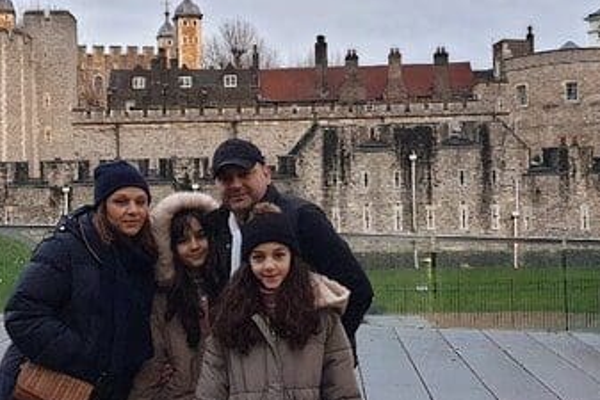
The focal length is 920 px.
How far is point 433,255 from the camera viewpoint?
36.8 feet

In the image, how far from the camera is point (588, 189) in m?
35.4

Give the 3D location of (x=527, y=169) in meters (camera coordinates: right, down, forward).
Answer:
(8.36, -1.12, 34.81)

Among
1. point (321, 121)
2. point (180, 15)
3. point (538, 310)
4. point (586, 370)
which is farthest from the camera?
point (180, 15)

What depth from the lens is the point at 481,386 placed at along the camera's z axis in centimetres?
711

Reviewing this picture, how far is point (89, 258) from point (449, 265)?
840cm

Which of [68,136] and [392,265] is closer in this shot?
[392,265]

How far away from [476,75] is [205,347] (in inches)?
2048

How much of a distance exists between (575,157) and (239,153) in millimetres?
33874

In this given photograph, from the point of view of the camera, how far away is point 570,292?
10262mm

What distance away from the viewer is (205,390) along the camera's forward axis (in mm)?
2961

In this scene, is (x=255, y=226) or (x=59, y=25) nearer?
(x=255, y=226)

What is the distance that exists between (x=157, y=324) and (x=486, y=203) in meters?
32.1

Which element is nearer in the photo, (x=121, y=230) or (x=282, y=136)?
(x=121, y=230)

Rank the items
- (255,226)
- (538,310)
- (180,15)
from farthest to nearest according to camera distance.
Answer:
(180,15) > (538,310) > (255,226)

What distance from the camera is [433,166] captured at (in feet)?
113

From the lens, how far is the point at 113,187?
3.10m

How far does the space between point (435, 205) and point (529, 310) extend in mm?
24265

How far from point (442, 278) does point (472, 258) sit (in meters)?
0.42

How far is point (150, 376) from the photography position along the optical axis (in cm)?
321

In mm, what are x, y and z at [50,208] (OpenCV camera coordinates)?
(-8914, 321, 32473)

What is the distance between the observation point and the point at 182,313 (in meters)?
3.23

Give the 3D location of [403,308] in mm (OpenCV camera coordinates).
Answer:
(1194, 1266, 10931)
